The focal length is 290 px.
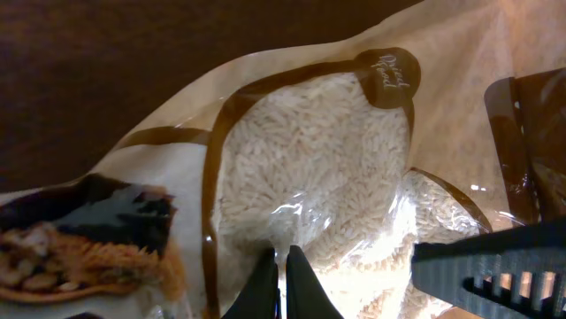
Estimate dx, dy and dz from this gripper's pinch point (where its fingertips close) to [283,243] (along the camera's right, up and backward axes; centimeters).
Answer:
(0.1, 0.5, -0.4)

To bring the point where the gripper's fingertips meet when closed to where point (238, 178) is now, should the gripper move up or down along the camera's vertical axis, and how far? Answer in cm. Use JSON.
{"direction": "up", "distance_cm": 2.8}

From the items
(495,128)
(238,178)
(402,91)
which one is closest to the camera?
(238,178)

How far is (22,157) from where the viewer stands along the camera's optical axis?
6.5 cm

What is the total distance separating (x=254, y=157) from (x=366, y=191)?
0.047 meters

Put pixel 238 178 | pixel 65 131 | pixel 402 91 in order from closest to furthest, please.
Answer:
1. pixel 65 131
2. pixel 238 178
3. pixel 402 91

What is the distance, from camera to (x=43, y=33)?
0.201 feet

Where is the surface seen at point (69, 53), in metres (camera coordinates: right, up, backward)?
(-0.049, 0.024, -0.064)

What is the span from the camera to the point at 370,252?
0.375 feet

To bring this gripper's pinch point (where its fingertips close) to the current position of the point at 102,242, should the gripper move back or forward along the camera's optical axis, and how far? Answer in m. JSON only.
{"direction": "back", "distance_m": 0.021}

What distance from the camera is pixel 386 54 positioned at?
106mm

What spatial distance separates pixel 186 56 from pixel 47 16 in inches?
1.16

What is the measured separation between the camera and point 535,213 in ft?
0.444

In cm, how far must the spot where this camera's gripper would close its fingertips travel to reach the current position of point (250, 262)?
1.1

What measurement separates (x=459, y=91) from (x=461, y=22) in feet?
0.093

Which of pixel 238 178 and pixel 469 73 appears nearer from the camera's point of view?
pixel 238 178

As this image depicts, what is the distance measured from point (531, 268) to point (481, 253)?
12 mm

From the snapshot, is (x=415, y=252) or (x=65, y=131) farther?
(x=415, y=252)

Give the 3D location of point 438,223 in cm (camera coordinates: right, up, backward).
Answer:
(6.8, -2.8, -12.6)

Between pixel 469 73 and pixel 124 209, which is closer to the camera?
pixel 124 209

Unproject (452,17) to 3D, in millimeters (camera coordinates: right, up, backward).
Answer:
(70, 59, -118)

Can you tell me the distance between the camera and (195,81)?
0.264 feet

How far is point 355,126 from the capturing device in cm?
10.4

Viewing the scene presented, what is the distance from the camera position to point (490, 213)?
0.132 m

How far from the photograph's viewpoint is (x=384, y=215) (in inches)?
4.52

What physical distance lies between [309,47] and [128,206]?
7.3 centimetres

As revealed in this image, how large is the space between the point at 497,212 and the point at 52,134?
170 millimetres
